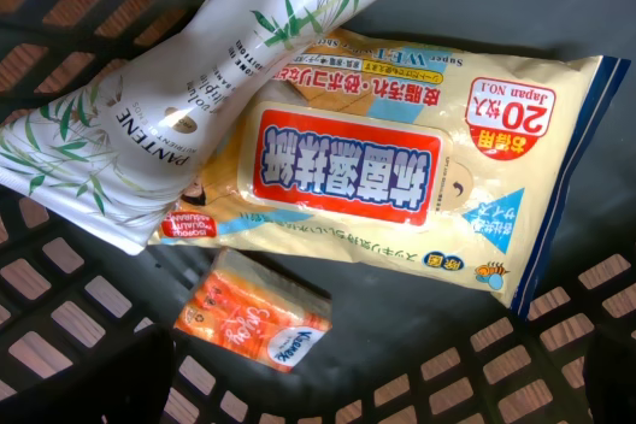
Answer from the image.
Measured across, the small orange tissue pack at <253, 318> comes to 7.2 cm.
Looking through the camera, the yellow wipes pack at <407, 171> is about 17.6 cm away.
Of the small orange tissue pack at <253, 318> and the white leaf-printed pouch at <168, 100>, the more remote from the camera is the small orange tissue pack.
